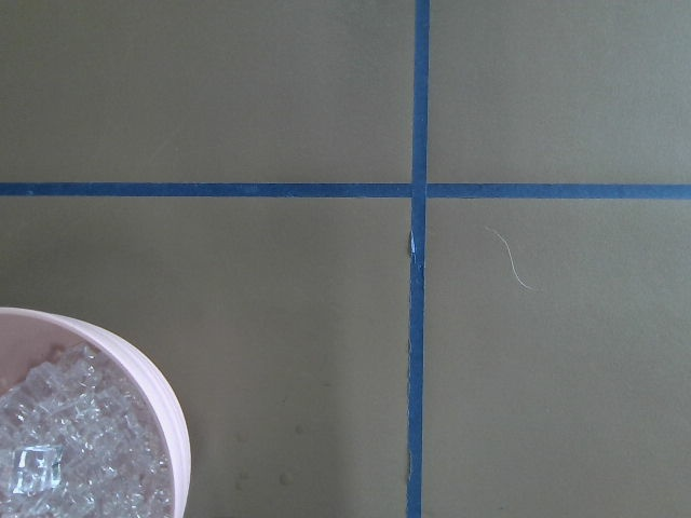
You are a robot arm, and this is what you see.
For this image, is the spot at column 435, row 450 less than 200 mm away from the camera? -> No.
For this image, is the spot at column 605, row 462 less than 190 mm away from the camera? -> No.
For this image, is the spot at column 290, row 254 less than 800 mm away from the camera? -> Yes.
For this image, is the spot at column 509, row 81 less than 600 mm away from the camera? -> Yes.
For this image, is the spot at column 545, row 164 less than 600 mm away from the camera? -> Yes.
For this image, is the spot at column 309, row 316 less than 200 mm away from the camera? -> No.
